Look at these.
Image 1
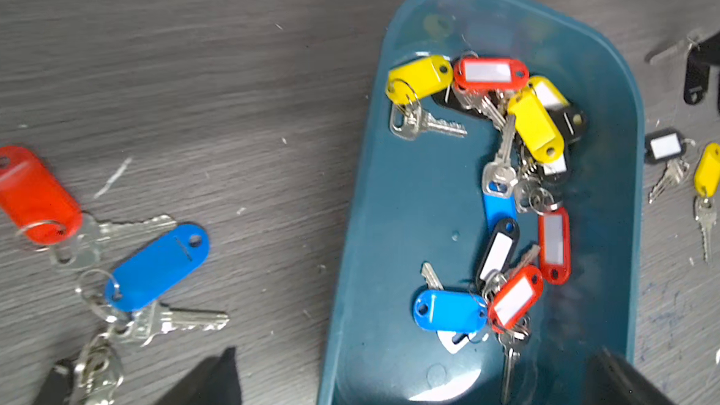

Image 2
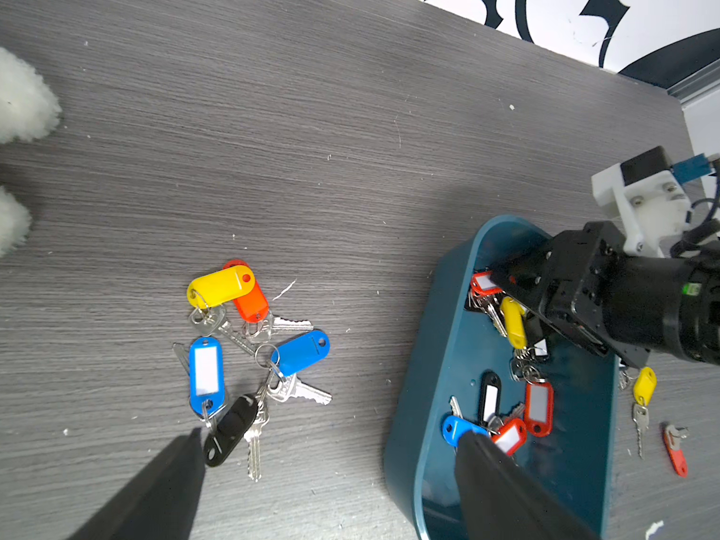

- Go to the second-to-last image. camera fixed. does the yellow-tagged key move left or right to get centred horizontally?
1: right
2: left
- 2
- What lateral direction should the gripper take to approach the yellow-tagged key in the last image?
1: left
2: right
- 1
